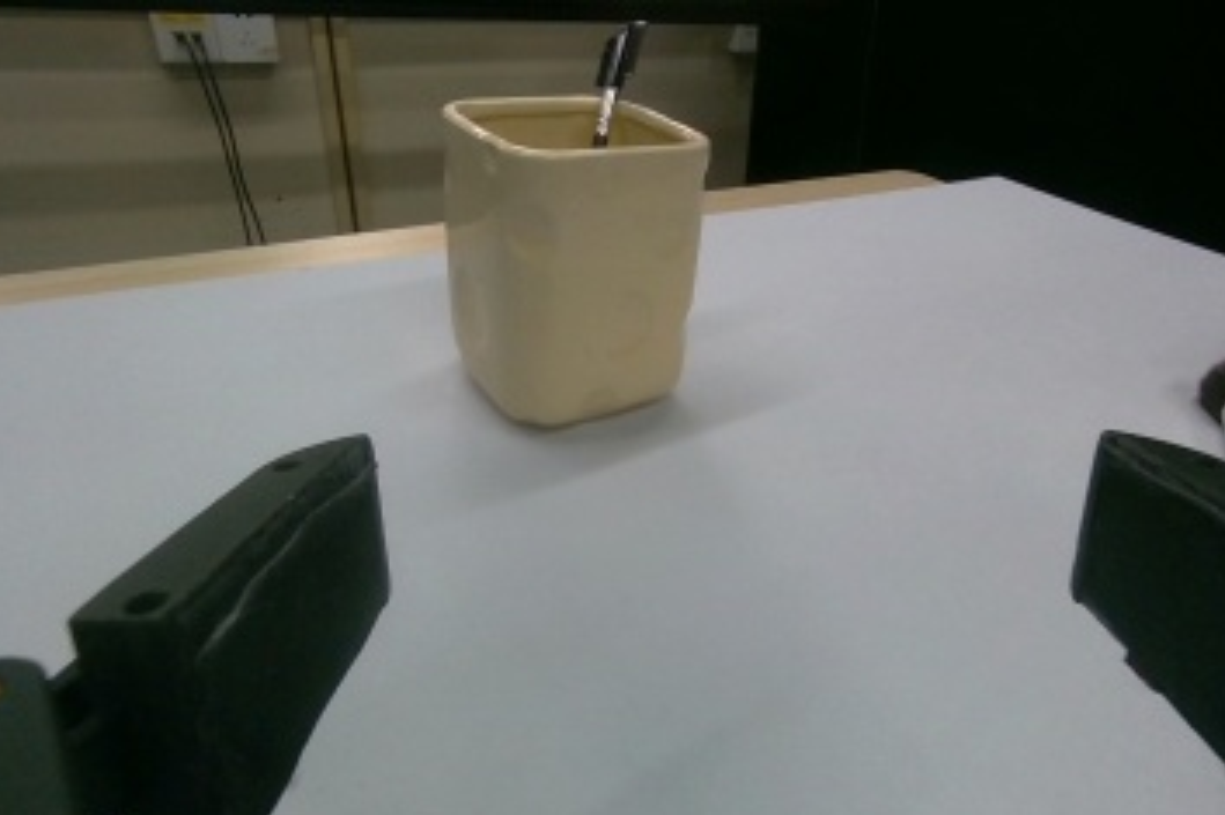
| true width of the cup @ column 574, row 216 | 3.7 in |
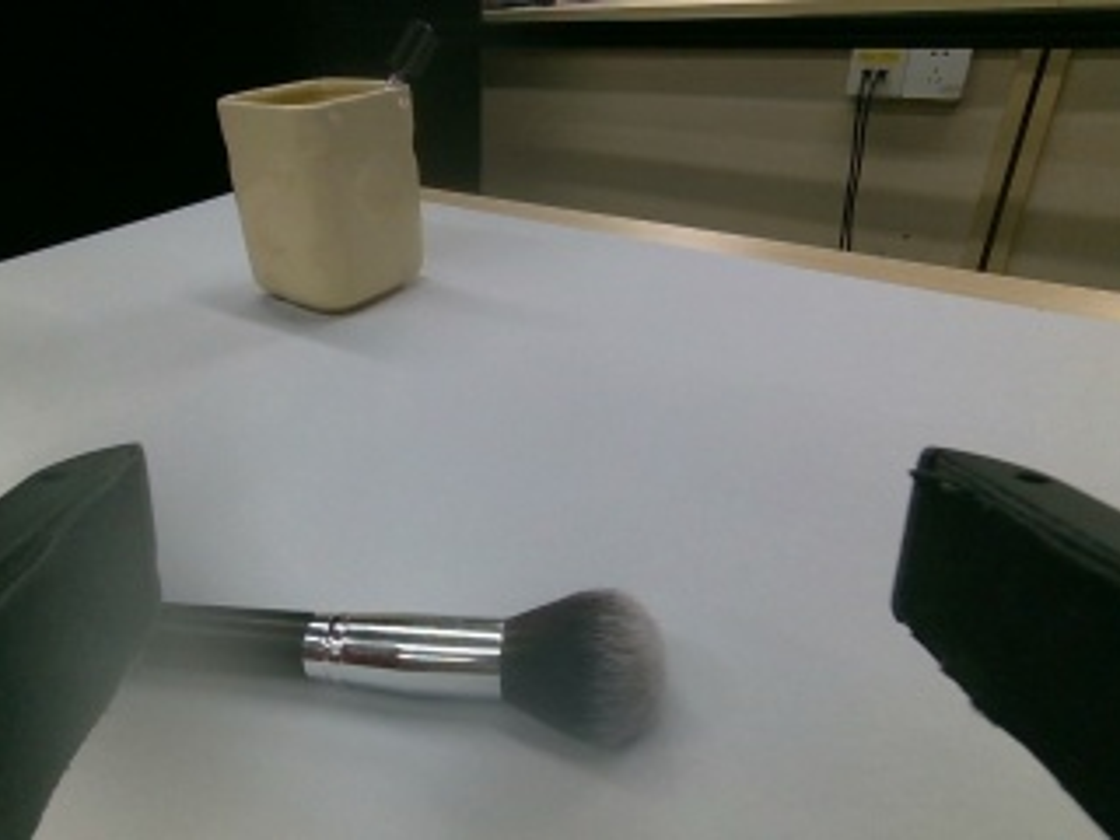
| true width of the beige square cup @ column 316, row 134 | 3.9 in |
